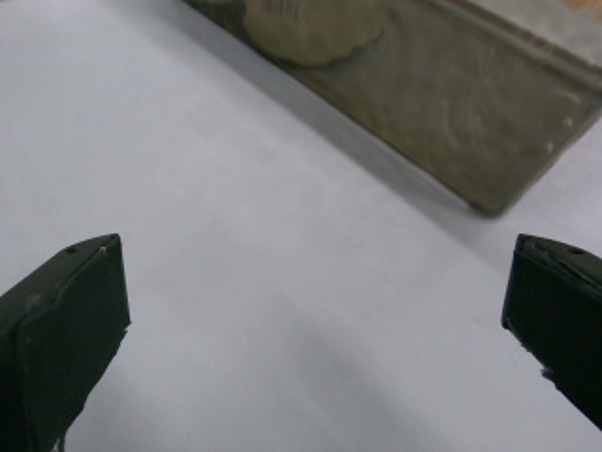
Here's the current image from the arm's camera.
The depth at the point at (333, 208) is 19.4 cm.
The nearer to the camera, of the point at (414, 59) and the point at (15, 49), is the point at (414, 59).
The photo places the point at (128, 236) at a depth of 17.9 cm.
